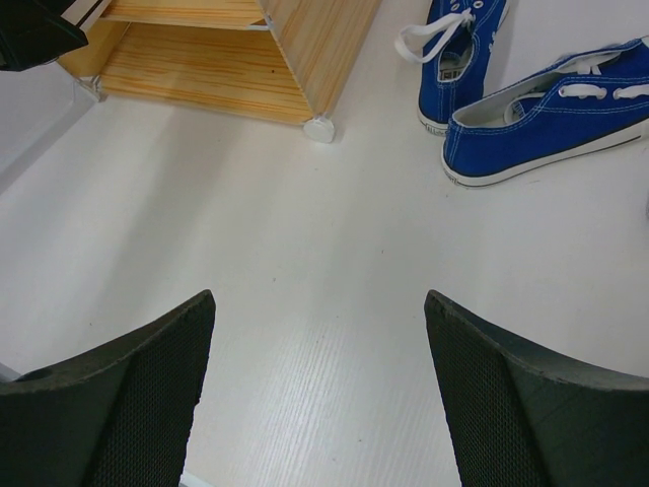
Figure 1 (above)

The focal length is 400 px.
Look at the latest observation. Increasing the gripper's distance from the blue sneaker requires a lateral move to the left.
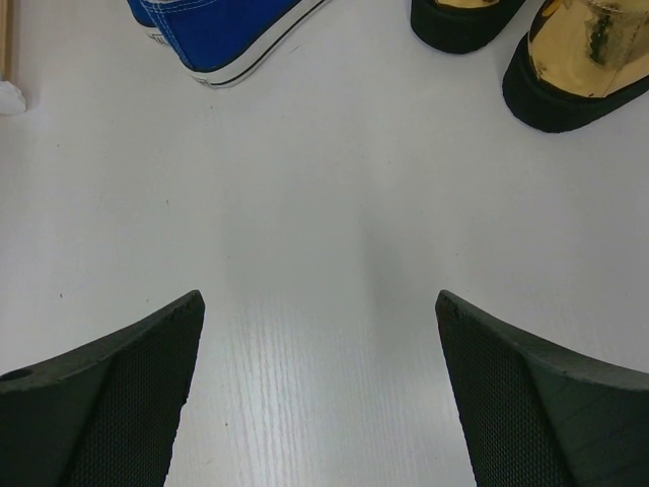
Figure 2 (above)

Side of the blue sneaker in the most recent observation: left.
